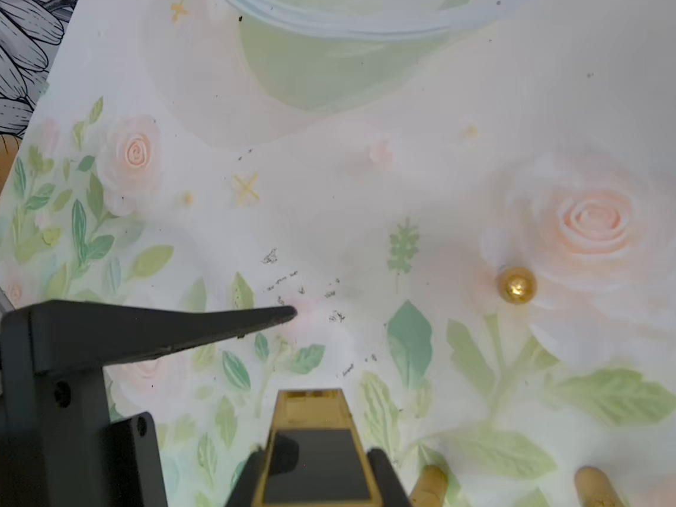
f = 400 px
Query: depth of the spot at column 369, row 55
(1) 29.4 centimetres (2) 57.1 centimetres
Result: 1
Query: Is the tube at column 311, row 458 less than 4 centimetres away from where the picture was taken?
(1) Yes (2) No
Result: 2
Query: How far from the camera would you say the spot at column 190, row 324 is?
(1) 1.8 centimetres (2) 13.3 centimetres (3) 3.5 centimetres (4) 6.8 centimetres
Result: 2
